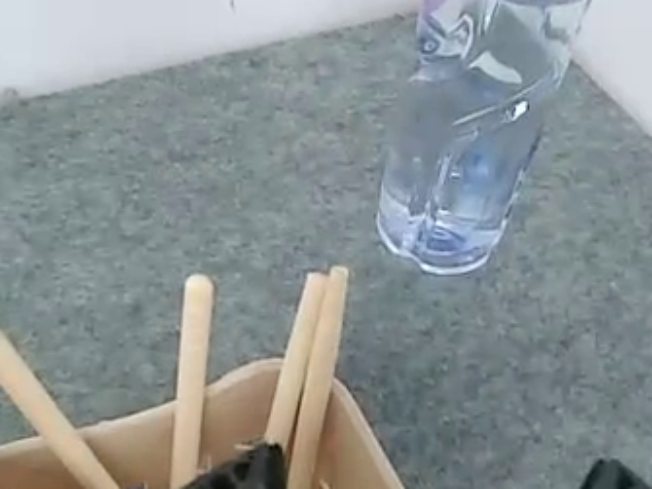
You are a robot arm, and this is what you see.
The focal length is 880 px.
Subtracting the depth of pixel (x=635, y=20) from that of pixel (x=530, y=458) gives -145 millimetres.
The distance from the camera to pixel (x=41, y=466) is 207 millimetres.
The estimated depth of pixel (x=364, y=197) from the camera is 453 millimetres.
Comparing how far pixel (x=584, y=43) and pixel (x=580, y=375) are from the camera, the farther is pixel (x=584, y=43).
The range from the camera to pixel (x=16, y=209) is 425 millimetres.
